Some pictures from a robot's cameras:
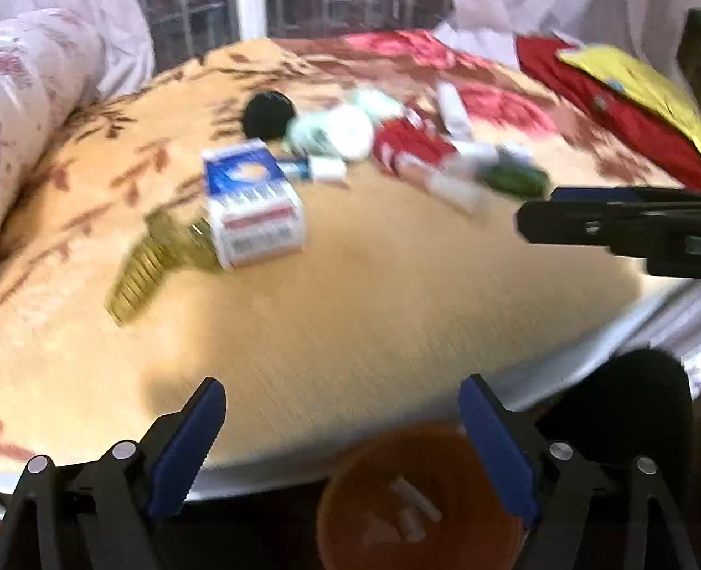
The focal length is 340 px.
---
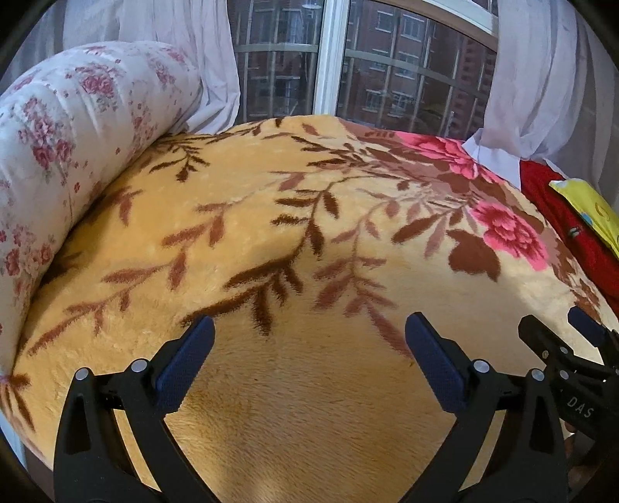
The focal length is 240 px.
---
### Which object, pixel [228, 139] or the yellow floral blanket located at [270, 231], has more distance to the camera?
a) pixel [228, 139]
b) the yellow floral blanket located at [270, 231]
a

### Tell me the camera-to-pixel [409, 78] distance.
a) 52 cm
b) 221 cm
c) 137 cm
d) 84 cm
a

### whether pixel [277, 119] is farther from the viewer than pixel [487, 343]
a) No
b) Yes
b

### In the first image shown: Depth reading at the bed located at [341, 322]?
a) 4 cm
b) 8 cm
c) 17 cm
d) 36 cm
c

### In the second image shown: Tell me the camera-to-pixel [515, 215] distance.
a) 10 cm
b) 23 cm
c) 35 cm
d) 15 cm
c

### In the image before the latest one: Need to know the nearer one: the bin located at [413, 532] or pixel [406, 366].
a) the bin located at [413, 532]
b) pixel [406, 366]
b

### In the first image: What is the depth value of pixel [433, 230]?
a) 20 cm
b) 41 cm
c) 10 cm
a

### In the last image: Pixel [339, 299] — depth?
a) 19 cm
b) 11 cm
a

